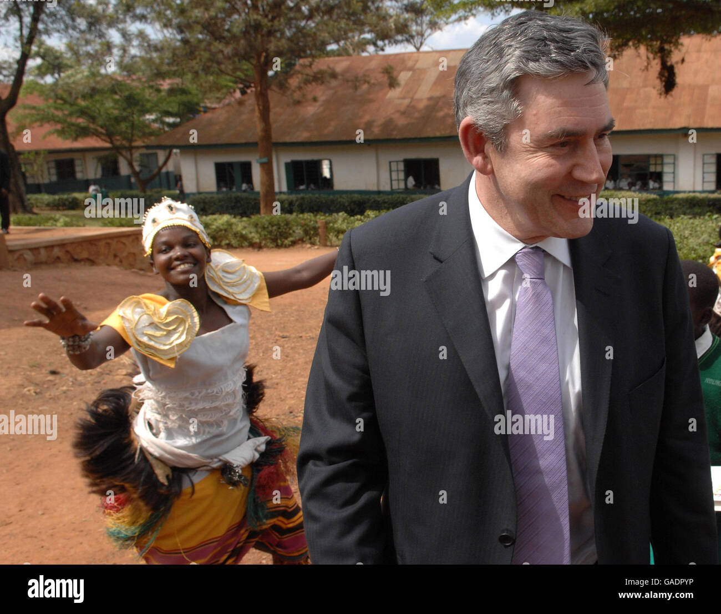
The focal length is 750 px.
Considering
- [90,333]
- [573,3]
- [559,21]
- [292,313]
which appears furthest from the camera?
[573,3]

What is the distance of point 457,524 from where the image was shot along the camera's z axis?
1.78 metres

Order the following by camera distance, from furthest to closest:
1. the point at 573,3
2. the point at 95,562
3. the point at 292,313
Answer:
the point at 573,3
the point at 292,313
the point at 95,562

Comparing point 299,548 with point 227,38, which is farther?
point 227,38

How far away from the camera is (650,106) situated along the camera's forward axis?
22.2 m

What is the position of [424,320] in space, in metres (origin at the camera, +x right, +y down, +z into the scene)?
(0.15, 0.03, 1.79)

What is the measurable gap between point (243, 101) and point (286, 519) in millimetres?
25123

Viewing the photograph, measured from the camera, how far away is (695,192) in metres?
21.4

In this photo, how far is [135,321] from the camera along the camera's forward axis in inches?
119

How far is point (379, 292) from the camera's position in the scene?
5.97 feet

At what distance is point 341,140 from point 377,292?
24265 millimetres

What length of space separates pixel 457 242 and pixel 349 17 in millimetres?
20446

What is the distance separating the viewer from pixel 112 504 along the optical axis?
327 cm

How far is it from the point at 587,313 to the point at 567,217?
0.79ft

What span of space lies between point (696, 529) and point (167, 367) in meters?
2.08

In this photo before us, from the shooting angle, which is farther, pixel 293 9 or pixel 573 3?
pixel 293 9

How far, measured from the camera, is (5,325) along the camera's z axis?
8078 millimetres

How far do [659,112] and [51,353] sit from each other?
19529mm

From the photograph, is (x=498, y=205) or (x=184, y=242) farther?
(x=184, y=242)

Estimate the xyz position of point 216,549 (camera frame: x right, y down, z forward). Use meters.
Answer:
(-0.63, 1.06, 3.28)

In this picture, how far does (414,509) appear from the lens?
1827 mm

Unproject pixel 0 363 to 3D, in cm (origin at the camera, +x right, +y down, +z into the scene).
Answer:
(-344, 54, 714)

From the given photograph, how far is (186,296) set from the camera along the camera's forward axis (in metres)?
3.30
